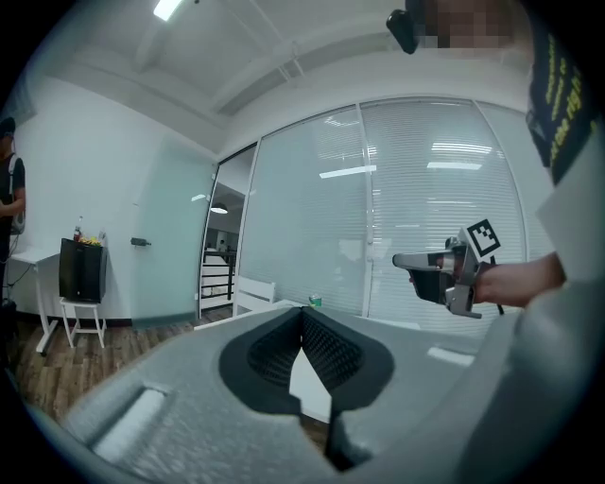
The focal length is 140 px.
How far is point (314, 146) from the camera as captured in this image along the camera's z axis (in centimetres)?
108.8

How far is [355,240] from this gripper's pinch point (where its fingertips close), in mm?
798

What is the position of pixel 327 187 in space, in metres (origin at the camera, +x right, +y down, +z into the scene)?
(0.174, -0.360, 0.983)

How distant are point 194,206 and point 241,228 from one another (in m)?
1.000

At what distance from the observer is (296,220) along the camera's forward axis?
106.4cm

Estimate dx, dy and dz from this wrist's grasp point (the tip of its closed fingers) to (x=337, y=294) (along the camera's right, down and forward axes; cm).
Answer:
(21.0, 30.5, 73.7)

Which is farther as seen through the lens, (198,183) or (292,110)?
(198,183)

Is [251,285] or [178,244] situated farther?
[178,244]

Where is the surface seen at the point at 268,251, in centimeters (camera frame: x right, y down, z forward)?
(-28.1, 11.7, 114.3)

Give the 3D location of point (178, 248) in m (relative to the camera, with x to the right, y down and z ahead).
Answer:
(-1.612, 0.136, 1.487)

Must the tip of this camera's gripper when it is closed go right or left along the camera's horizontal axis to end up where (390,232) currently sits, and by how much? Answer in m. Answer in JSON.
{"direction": "right", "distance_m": 0.500}

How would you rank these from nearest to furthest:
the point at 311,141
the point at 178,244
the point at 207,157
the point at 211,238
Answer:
the point at 311,141, the point at 178,244, the point at 207,157, the point at 211,238

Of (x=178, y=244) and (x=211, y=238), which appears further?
(x=211, y=238)

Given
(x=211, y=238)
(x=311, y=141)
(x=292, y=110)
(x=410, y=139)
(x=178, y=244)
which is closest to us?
(x=410, y=139)

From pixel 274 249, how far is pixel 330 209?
53.0 cm

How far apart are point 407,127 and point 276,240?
1.347 metres

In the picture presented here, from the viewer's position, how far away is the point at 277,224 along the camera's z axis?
1.143 m

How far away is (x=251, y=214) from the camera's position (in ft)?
4.276

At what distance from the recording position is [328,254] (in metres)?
0.913

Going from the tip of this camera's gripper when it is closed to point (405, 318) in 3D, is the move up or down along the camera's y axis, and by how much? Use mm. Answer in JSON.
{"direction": "down", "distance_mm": 397}

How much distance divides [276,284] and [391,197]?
3.326 feet

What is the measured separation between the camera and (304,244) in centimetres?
100.4

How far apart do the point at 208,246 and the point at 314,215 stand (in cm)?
225.8

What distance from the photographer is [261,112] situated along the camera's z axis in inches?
62.80

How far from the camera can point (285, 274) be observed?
1044 mm

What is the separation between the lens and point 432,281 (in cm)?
18.9

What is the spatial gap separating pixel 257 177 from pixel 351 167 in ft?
3.018
